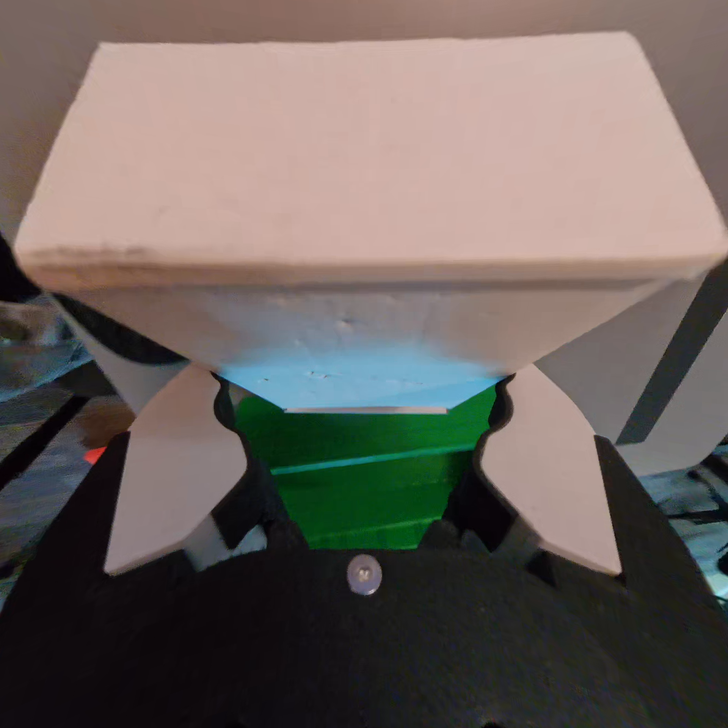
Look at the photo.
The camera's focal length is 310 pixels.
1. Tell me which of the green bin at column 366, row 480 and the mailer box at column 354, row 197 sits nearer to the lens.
mailer box
